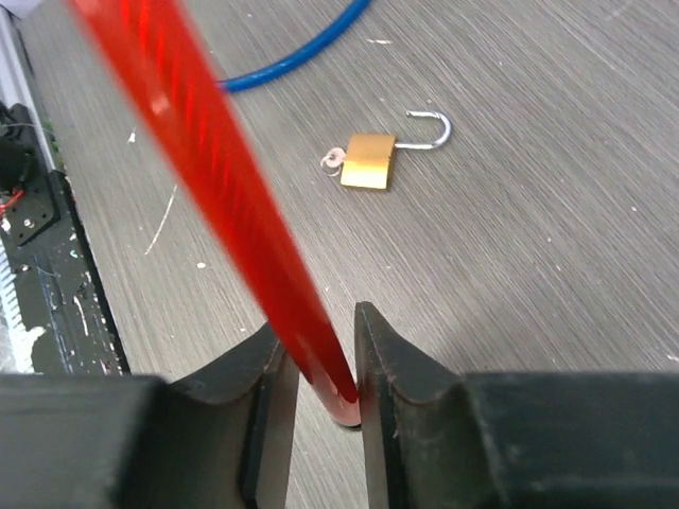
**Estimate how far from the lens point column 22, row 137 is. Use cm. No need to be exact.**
52cm from the camera.

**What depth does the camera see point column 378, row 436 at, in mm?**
Somewhere near 79mm.

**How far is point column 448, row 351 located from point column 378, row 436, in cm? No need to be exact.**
~25cm

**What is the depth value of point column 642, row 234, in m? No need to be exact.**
Its depth is about 0.28m.

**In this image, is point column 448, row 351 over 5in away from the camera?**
Yep.

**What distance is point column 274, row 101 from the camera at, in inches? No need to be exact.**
I'd say 16in.

